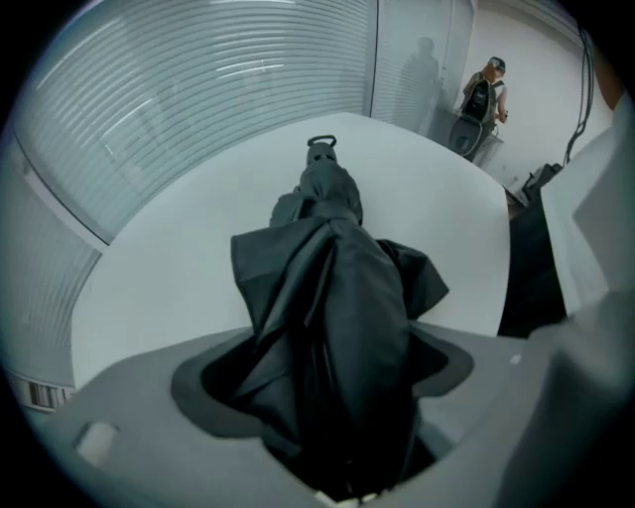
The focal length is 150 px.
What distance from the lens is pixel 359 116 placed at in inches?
18.69
